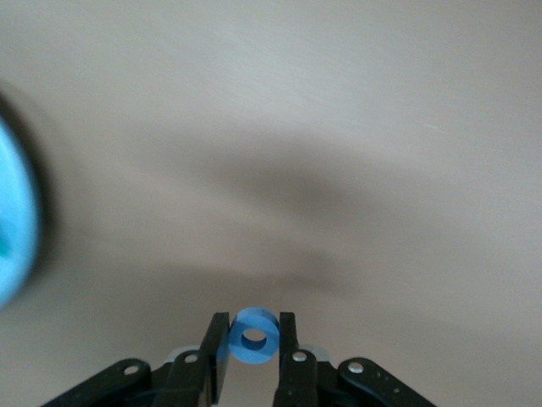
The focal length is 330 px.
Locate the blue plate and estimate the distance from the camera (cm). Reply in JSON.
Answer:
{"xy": [15, 220], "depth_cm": 23.4}

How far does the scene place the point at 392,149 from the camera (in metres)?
0.216

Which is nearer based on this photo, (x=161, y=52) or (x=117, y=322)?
(x=161, y=52)

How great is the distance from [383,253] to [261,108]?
0.433 ft

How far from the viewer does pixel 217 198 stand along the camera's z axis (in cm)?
23.1

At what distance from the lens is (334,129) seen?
0.215 metres

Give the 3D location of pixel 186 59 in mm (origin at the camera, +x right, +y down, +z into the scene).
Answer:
(-56, -95, 210)

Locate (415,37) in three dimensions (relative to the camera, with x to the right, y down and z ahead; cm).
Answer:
(8.7, -10.4, 19.9)

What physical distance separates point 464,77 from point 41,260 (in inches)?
12.78

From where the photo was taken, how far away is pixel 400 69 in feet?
0.670

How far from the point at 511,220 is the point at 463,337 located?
3.73 inches

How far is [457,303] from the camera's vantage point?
0.240 m

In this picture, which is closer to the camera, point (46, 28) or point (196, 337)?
point (46, 28)

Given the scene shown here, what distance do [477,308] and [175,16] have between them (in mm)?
290

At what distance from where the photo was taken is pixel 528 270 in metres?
0.231

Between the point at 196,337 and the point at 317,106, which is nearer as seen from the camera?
the point at 317,106

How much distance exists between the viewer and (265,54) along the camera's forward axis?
20.7 centimetres

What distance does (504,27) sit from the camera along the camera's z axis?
195mm
